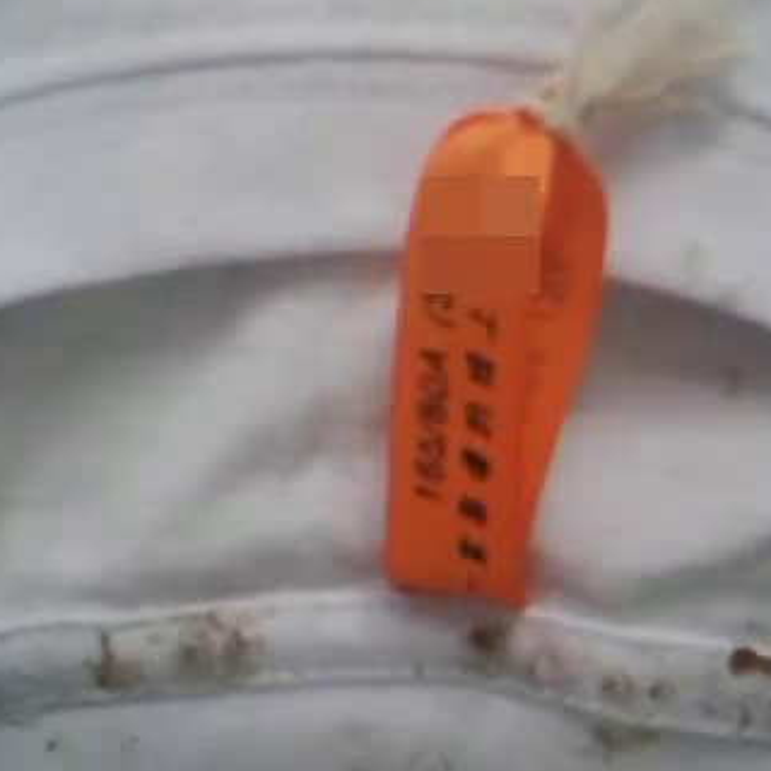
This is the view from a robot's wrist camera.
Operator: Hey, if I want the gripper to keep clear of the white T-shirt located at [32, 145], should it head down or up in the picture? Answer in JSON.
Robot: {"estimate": "down"}
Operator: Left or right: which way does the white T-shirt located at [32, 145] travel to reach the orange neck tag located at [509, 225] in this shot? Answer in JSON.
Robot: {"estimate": "right"}
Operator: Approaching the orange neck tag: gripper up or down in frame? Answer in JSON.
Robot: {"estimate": "up"}
